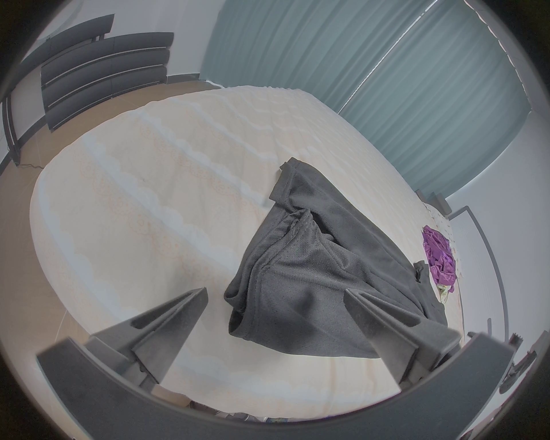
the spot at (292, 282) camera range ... 12.4 cm
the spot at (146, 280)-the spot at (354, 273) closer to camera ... the spot at (146, 280)
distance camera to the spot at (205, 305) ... 8.7 cm
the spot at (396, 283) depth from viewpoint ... 18.9 cm
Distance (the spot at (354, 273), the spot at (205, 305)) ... 15.3 cm
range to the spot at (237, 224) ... 13.6 cm
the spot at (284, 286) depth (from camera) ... 12.0 cm
